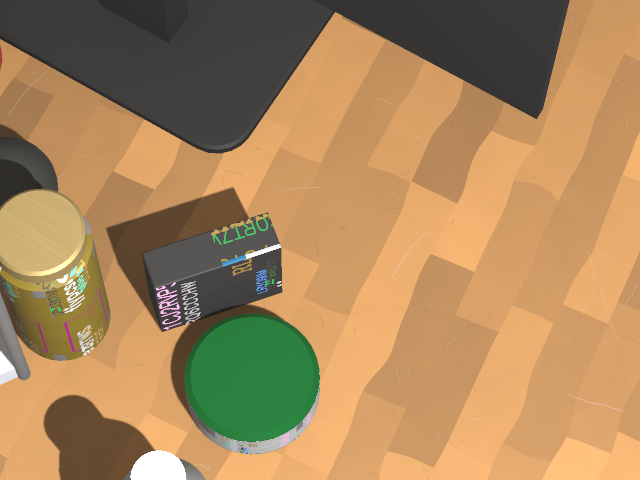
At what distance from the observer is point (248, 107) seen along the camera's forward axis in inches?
53.57

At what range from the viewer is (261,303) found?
4.319 ft

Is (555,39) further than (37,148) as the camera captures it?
No

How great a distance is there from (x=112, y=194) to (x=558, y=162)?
0.985ft

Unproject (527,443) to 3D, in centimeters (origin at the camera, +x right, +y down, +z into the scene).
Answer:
(13.2, 12.9, 128.1)

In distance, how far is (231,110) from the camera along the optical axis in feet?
4.46

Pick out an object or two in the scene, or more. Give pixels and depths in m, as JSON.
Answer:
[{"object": "box", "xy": [214, 271], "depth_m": 1.245}, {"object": "can", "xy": [252, 383], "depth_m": 1.258}]

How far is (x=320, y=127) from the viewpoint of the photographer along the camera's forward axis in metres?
1.37

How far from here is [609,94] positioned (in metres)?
1.38

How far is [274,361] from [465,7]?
257 mm

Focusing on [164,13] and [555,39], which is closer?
[555,39]

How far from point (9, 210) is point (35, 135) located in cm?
19.1

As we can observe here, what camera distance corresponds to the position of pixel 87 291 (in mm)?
1217

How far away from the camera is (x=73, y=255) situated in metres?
1.17

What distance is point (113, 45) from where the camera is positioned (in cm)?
137.8

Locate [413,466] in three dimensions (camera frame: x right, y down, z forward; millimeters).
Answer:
(59, 143, 1274)

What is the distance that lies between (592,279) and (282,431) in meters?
0.23

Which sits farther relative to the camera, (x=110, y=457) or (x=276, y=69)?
(x=276, y=69)
